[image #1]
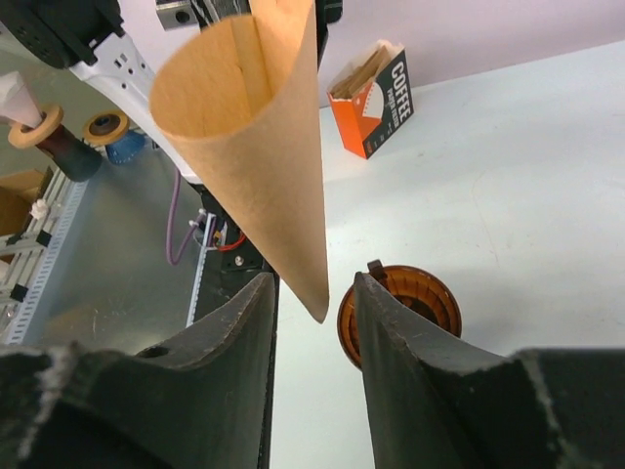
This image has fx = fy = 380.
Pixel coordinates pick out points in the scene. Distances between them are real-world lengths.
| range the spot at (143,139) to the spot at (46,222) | 0.27m |
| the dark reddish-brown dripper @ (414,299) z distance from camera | 0.37m |
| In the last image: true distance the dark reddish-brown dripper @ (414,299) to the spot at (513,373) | 0.34m |
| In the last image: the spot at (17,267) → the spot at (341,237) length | 0.67m |
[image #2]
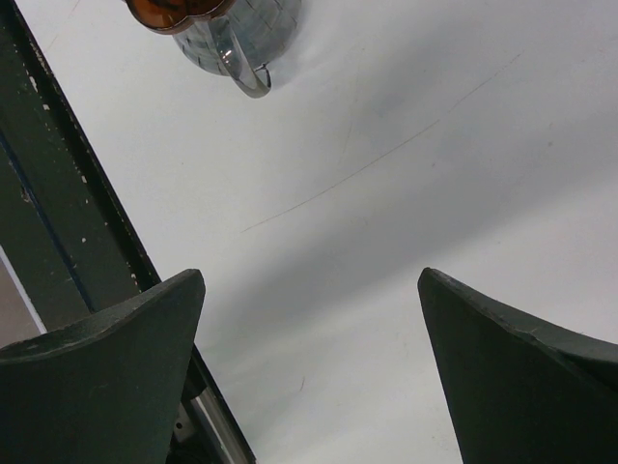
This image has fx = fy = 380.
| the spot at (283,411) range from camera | 0.35m |
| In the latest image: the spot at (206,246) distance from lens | 0.34m |
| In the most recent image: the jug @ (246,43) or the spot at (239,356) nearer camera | the jug @ (246,43) |
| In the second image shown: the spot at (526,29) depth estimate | 0.27m |
